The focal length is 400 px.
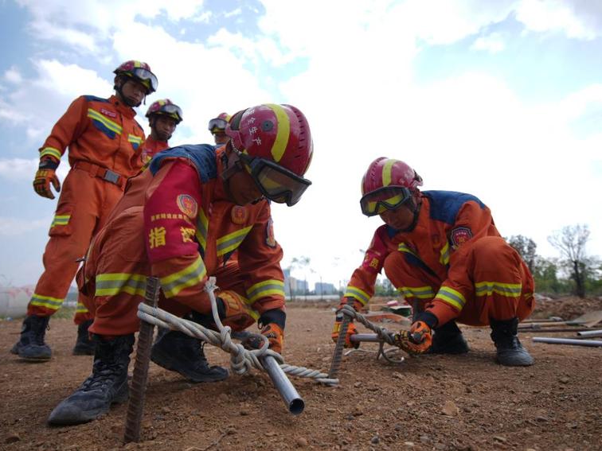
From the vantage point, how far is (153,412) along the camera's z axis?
1.77 meters

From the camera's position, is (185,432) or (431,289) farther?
(431,289)

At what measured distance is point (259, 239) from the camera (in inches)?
102

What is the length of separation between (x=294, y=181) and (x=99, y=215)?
8.12 ft

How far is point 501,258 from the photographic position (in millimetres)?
2656

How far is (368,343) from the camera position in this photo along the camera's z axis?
4.35 meters

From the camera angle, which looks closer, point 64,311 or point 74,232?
point 74,232

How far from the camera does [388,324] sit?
6.49 m

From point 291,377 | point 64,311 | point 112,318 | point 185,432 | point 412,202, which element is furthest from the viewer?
point 64,311

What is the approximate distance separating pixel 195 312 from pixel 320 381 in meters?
0.82

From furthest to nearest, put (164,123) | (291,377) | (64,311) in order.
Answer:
(64,311)
(164,123)
(291,377)

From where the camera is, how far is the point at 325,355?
10.5 ft

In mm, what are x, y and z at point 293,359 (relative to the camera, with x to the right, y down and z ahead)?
(-58, 1059, 3177)

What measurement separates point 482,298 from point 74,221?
132 inches

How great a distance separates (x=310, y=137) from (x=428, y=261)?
161 centimetres

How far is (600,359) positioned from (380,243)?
1.80 meters

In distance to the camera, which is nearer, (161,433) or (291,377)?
(161,433)

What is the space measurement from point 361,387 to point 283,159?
1.28 metres

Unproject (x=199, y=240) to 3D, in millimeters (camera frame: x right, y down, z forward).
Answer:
(-548, 82, 2187)

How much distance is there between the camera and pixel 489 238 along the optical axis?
2.77 metres

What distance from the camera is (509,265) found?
8.74 ft

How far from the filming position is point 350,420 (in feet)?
5.42

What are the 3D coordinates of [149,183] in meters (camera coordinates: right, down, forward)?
(-0.81, -0.23, 2.17)
